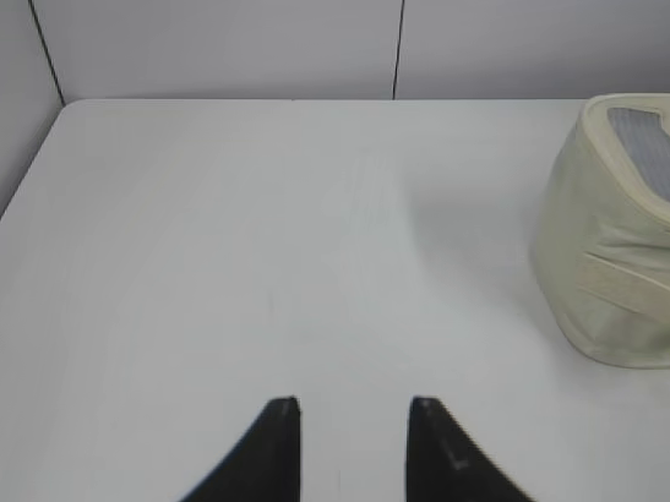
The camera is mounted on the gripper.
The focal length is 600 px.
**After a 12 centimetres push forward along its pointing axis, is the end effector still shy of the bag at (632, 245)?
(A) No
(B) Yes**
B

**Which direction and how far sideways to align the fingertips with the bag at (632, 245)?
(A) right by 16.2 centimetres
(B) left by 16.2 centimetres**
A

